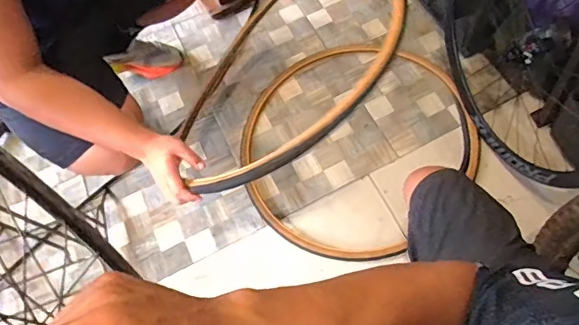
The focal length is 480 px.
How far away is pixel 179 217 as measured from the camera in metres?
1.32

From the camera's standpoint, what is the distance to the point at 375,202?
1.24m

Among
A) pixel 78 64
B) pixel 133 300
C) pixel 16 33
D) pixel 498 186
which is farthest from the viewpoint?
pixel 498 186

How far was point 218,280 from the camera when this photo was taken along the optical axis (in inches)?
49.04

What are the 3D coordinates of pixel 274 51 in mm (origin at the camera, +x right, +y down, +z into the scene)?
(-46, -356, 1552)

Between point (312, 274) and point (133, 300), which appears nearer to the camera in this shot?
point (133, 300)

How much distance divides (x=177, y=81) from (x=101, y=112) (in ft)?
1.90

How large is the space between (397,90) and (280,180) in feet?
1.39

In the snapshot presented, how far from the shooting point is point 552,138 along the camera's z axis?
112.1 centimetres

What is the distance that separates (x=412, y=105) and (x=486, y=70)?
0.834 ft

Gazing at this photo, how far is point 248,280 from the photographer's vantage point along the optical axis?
1.24 meters

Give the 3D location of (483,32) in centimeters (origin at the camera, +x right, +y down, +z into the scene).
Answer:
(51.8, -34.7, 122.3)

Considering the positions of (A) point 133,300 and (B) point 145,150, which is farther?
(B) point 145,150

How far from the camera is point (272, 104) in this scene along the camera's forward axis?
1410mm

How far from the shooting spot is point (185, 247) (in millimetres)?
1265

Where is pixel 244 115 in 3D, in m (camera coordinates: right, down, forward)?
(-0.125, -0.137, 1.426)

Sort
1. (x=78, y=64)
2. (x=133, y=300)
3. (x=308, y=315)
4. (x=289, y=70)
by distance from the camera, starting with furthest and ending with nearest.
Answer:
(x=289, y=70), (x=78, y=64), (x=308, y=315), (x=133, y=300)

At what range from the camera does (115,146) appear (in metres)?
0.98

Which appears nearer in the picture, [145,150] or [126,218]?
[145,150]

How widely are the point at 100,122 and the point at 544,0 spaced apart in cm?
99.9

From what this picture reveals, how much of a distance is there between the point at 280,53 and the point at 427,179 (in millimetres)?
914

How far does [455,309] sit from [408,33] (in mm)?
1246

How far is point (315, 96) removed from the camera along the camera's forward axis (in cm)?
139.3
